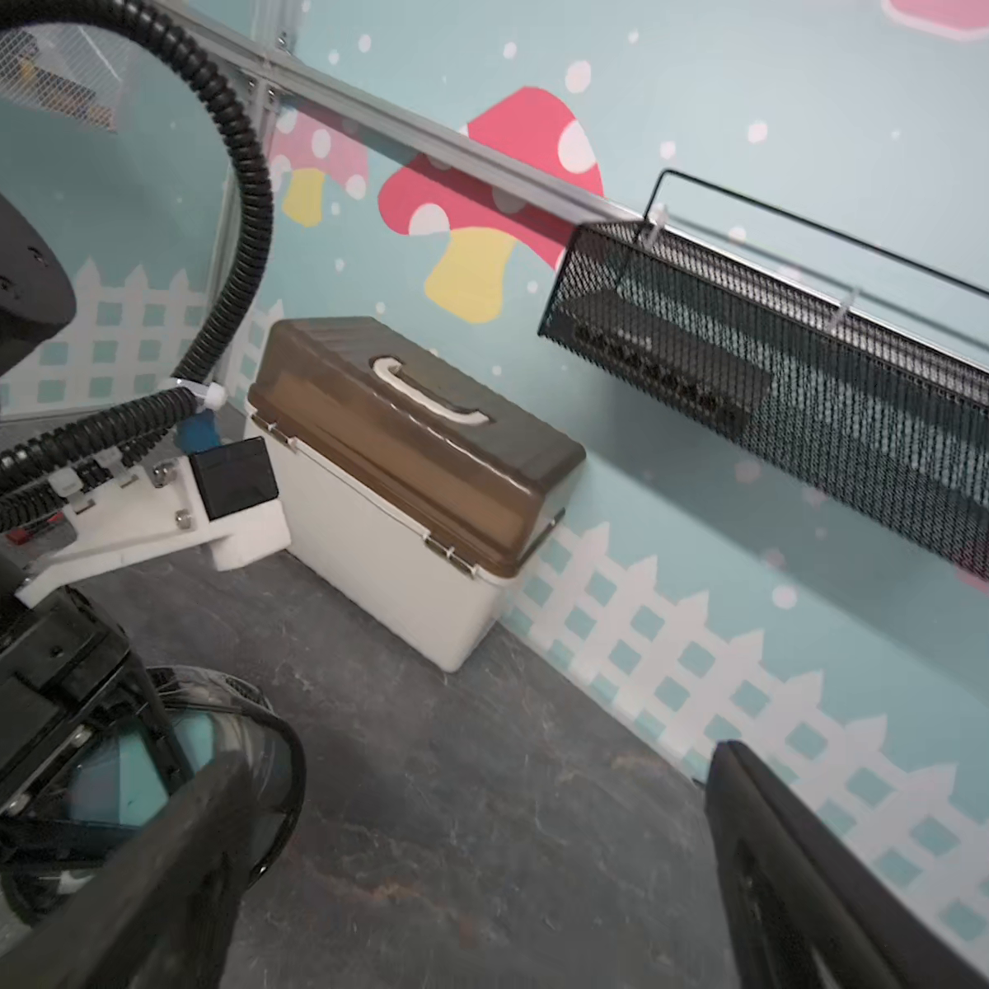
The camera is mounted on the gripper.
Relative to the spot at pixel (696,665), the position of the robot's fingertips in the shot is lower.
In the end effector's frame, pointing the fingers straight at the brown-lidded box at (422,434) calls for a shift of 4.9 cm to the left and 10.1 cm down.
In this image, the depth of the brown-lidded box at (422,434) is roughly 49.9 cm.
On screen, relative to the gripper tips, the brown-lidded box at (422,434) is higher.
